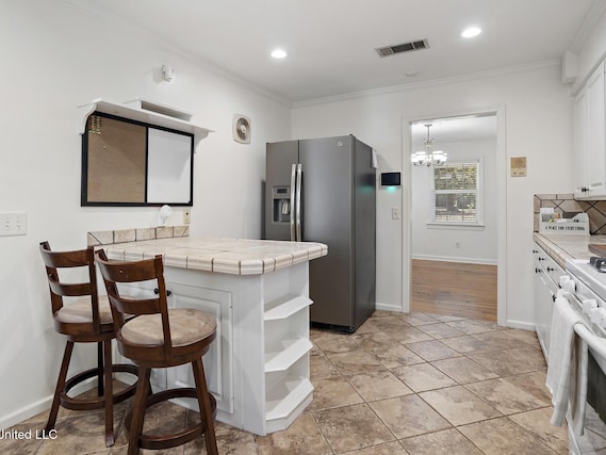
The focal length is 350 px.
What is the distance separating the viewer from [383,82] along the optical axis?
146 inches

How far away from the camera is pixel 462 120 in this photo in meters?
5.31

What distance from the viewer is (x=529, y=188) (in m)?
3.29

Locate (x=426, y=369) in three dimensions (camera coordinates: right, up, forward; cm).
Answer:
(90, -103, 254)

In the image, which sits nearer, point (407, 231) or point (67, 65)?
point (67, 65)

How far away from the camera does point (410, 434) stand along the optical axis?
5.94 ft

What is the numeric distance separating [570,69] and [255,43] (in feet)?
8.60

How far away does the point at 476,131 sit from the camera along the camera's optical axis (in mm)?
6163

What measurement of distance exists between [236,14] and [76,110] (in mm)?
1222

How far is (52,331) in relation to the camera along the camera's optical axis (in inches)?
81.7

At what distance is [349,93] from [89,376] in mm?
3603

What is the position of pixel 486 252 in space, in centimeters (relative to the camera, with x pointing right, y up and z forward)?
(358, -48, 684)

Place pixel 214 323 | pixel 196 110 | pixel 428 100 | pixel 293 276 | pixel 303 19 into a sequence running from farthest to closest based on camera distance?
pixel 428 100
pixel 196 110
pixel 303 19
pixel 293 276
pixel 214 323

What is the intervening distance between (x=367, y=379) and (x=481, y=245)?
18.0 ft

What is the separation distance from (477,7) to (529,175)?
167cm

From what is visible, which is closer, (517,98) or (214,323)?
(214,323)

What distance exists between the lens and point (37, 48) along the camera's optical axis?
6.52ft

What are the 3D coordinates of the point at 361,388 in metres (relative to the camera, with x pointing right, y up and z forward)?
(0.38, -1.04, 2.28)

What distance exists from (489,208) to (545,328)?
189 inches

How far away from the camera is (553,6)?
2313 millimetres

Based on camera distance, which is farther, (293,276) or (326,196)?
(326,196)

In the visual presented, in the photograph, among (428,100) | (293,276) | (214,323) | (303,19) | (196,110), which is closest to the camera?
(214,323)

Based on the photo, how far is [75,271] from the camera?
7.17 ft
